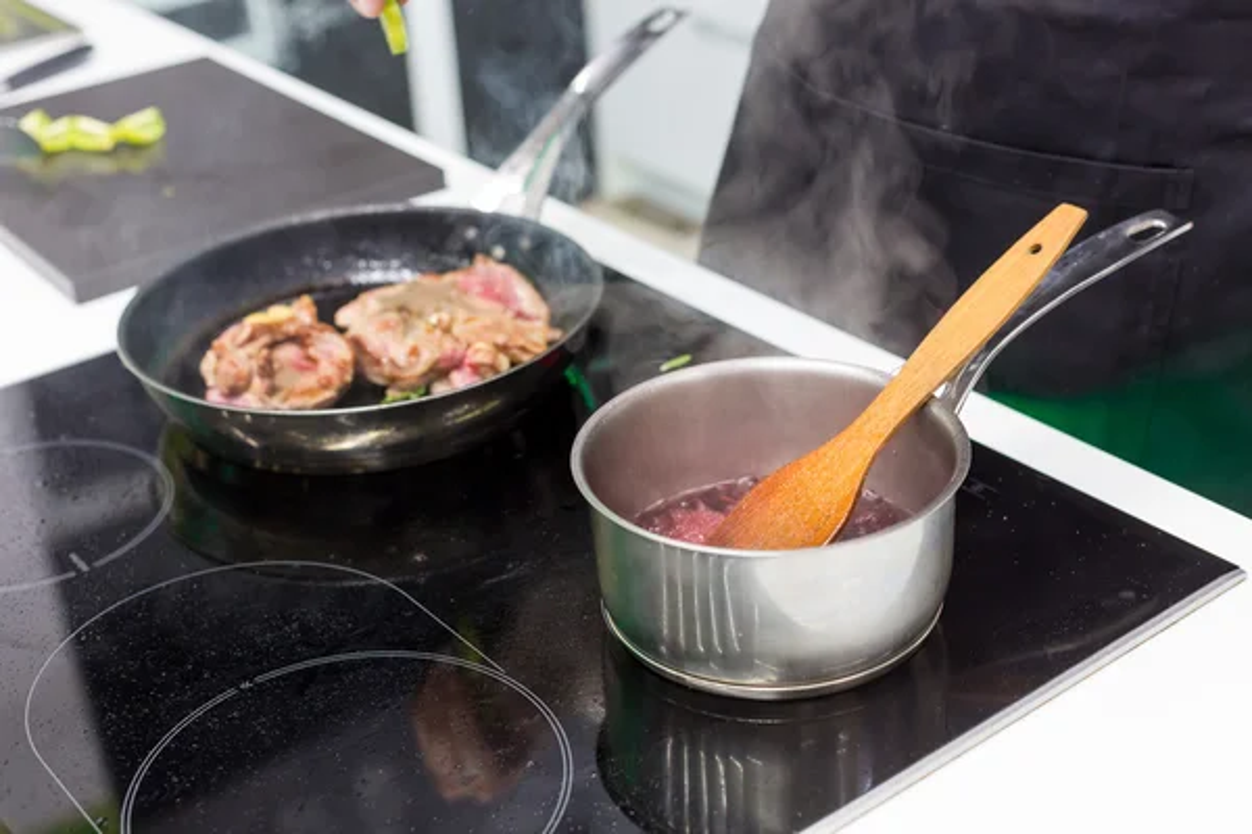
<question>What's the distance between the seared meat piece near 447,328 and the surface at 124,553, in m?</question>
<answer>Approx. 0.221 meters.</answer>
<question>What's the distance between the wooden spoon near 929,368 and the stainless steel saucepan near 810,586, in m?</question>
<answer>Approx. 0.121 meters.</answer>
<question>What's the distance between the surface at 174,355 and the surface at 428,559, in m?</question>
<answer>Approx. 0.256 meters.</answer>
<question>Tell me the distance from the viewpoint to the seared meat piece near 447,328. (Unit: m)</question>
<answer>Approx. 1.159 meters.</answer>
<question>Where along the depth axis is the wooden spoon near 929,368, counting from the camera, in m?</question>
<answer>Approx. 0.922 meters.</answer>
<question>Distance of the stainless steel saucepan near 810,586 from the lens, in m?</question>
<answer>Approx. 0.860 meters.</answer>
